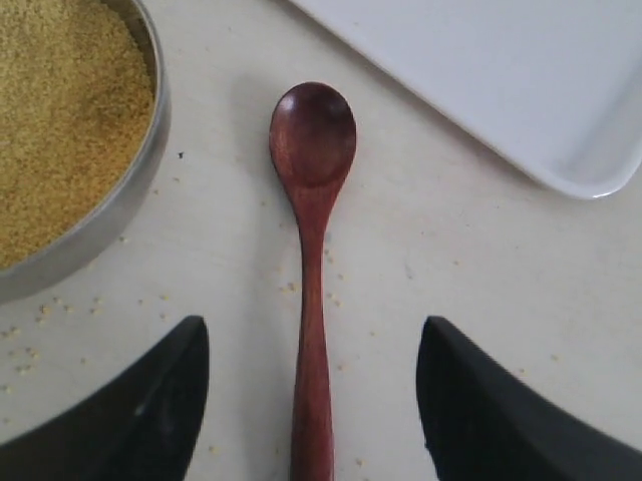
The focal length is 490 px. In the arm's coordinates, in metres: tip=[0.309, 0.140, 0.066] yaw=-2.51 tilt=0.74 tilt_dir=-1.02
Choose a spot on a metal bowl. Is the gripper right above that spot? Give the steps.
Metal bowl: at (45, 268)
Where the gripper would land: (298, 374)
Offset right in the image ~ -0.077 m
Offset up in the image ~ 0.024 m
Image right, in the arm's axes = (cos(yaw), sin(yaw)) = (cos(-2.51), sin(-2.51)) = (-0.807, -0.590)
Image up, in the arm's axes = (-sin(yaw), cos(yaw)) = (0.590, -0.807)
Move = offset right * image right + offset up * image up = -0.077 * (-0.807, -0.590) + 0.024 * (0.590, -0.807) = (0.076, 0.026) m
New position = tip + move = (0.309, 0.140) + (0.076, 0.026) = (0.385, 0.166) m
Length of the move = sqrt(0.076**2 + 0.026**2) = 0.080 m
Lined up (within 0.02 m)? 0.080 >= 0.02, so no
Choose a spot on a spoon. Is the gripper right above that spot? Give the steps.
Spoon: at (313, 129)
Where the gripper would land: (298, 374)
Offset right in the image ~ 0.003 m
Offset up in the image ~ 0.106 m
Image right, in the arm's axes = (cos(yaw), sin(yaw)) = (cos(-2.51), sin(-2.51)) = (-0.807, -0.590)
Image up, in the arm's axes = (-sin(yaw), cos(yaw)) = (0.590, -0.807)
Move = offset right * image right + offset up * image up = 0.003 * (-0.807, -0.590) + 0.106 * (0.590, -0.807) = (0.060, -0.087) m
New position = tip + move = (0.309, 0.140) + (0.060, -0.087) = (0.369, 0.053) m
Length of the move = sqrt(0.060**2 + (-0.087)**2) = 0.106 m
Lined up (within 0.02 m)? 0.106 >= 0.02, so no
